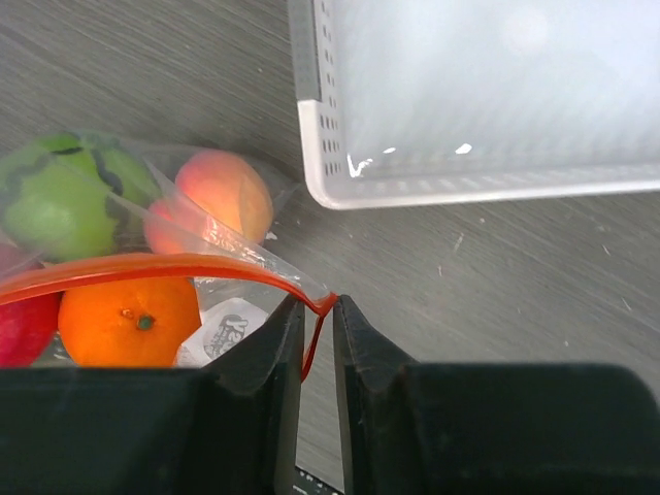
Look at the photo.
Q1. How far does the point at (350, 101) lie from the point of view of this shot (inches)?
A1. Approximately 12.0 inches

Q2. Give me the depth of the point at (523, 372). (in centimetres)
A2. Approximately 3.4 centimetres

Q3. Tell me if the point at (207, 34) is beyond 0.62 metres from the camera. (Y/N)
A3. N

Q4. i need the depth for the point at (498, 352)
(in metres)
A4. Approximately 0.339 metres

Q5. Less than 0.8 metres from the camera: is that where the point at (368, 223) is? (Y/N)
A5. Y

